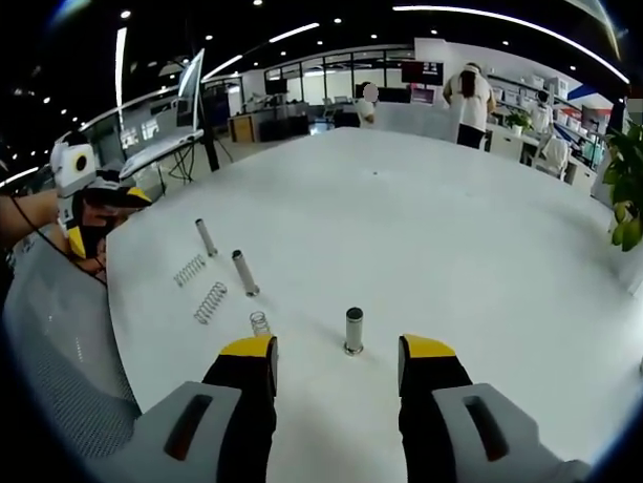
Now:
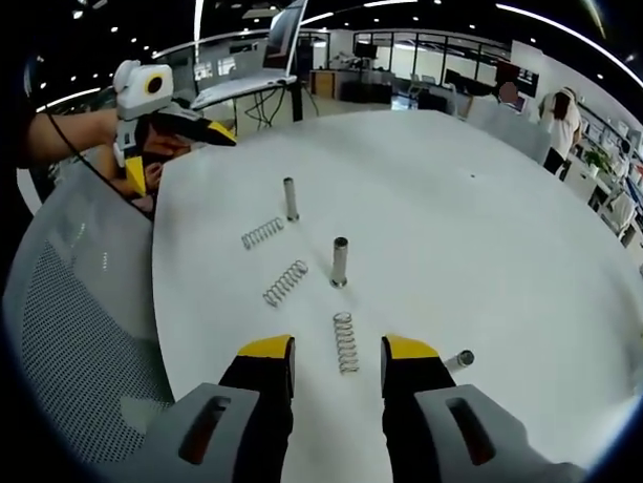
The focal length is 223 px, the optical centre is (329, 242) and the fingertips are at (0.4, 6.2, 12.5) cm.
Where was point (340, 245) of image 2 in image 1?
[236, 256]
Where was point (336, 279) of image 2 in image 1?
[249, 290]
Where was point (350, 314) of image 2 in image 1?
[264, 315]
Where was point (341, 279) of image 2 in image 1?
[253, 289]
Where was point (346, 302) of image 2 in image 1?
[261, 307]
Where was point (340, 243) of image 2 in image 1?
[236, 255]
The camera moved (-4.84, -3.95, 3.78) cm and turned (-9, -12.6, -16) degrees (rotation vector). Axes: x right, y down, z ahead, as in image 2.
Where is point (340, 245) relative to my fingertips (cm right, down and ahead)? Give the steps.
Match in image 1: (236, 256)
Lens distortion: too large to triangulate
Estimated depth ≈ 17.6 cm
Right of the camera = (x − centre x) × depth ÷ focal length = (340 − 329) × 17.6 ÷ 223 = 0.9 cm
Down from the camera = (y − centre y) × depth ÷ focal length = (245 − 242) × 17.6 ÷ 223 = 0.2 cm
From the fingertips = (right, down, depth) − fingertips = (0.9, 0.2, 17.6) − (0.4, 6.2, 12.5) = (0.5, -6.0, 5.1) cm
Between the fingers? no
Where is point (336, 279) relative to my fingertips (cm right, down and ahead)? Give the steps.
Match in image 1: (249, 290)
Lens distortion: small
With the camera's turn undone = (249, 290) rotated by (9, 12.6, 16) degrees = (297, 237)
Shift in y = 237 − 279 = -42 px
Pixels from centre = 237 − 242 = -5 px
Depth = (focal length × move down − pixels from centre × move ahead) ÷ shift = (223 × (-3.95) − (-5) × 3.78) ÷ (-42) = (-880.85 − (-18.9)) ÷ (-42) = -861.95 ÷ (-42) = 20.5 cm
Right of the camera = (x − centre x) × depth ÷ focal length = (336 − 329) × 20.5 ÷ 223 = 0.6 cm
Down from the camera = (y − centre y) × depth ÷ focal length = (279 − 242) × 20.5 ÷ 223 = 3.4 cm
From the fingertips = (right, down, depth) − fingertips = (0.6, 3.4, 20.5) − (0.4, 6.2, 12.5) = (0.2, -2.8, 8.0) cm
Between the fingers? no
